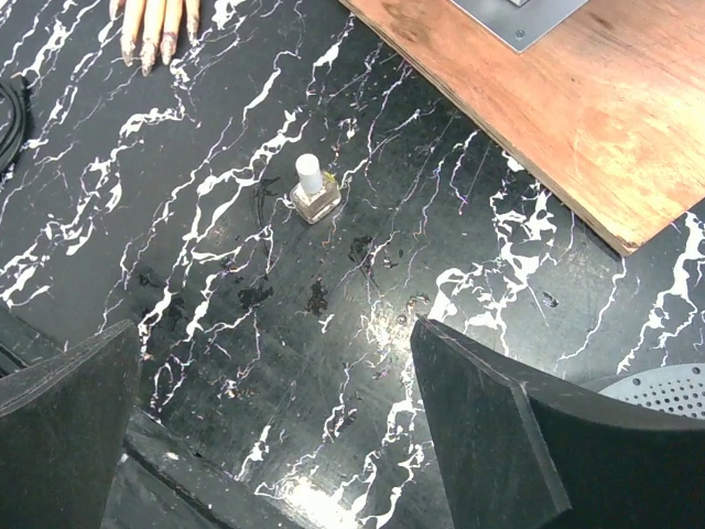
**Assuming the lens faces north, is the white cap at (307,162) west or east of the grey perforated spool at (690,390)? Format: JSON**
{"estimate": "west"}

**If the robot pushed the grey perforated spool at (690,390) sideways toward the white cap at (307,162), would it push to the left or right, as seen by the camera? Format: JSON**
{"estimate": "left"}

